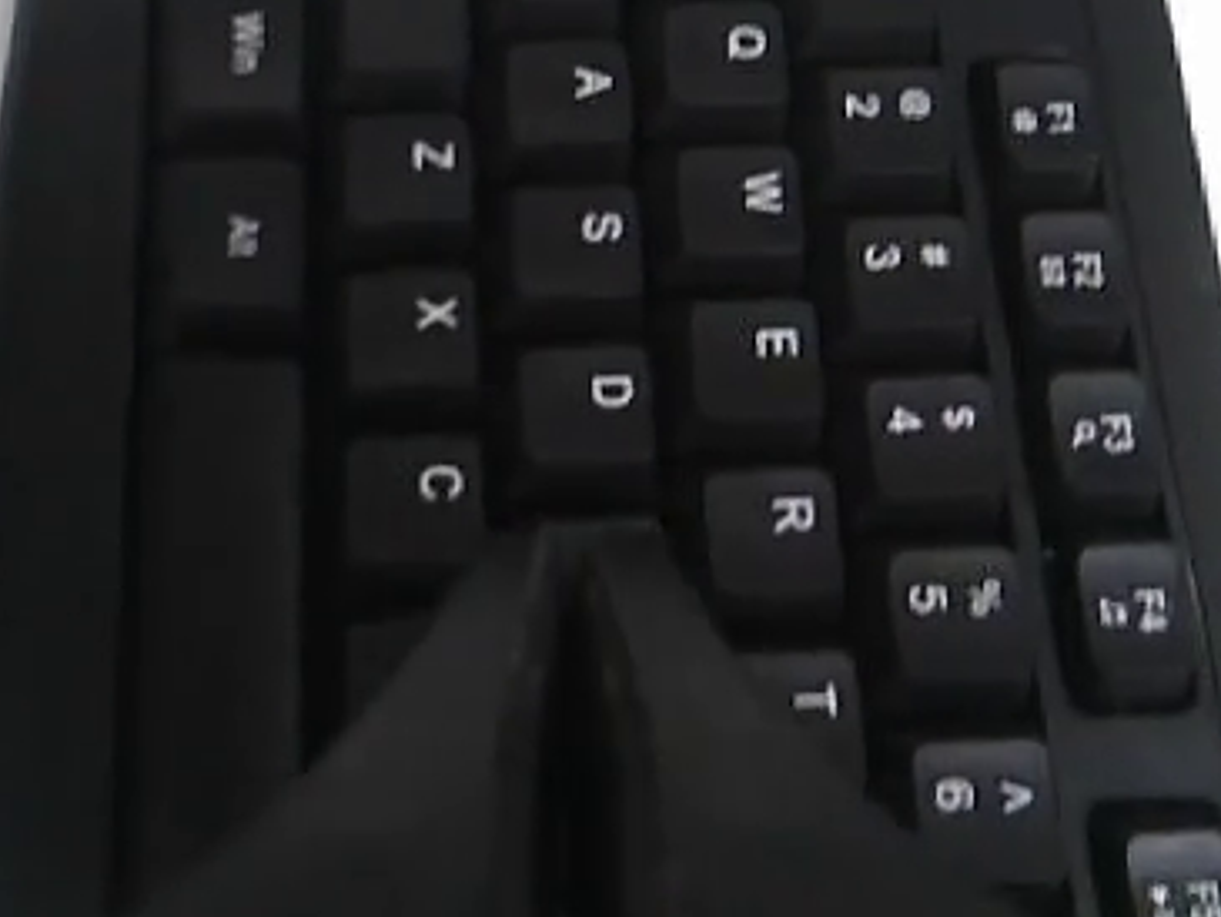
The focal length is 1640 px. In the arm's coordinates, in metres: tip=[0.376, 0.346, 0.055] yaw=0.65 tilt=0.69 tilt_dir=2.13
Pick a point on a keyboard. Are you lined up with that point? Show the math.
Keyboard: pixel (506, 152)
Where the gripper would land if lowered straight down: (499, 774)
Offset right in the picture: about -0.002 m
Offset up in the picture: about 0.068 m
Picture right, in the arm's axes = (cos(yaw), sin(yaw)) = (cos(0.65), sin(0.65)) = (0.796, 0.605)
Picture up, in the arm's axes = (-sin(yaw), cos(yaw)) = (-0.605, 0.796)
Move = offset right * picture right + offset up * picture up = -0.002 * (0.796, 0.605) + 0.068 * (-0.605, 0.796) = (-0.043, 0.053) m
Target = tip + move = (0.376, 0.346) + (-0.043, 0.053) = (0.333, 0.399) m
Distance to move = sqrt((-0.043)^2 + 0.053^2) = 0.068 m
Lined up (within 0.02 m)? 0.068 >= 0.02, so no
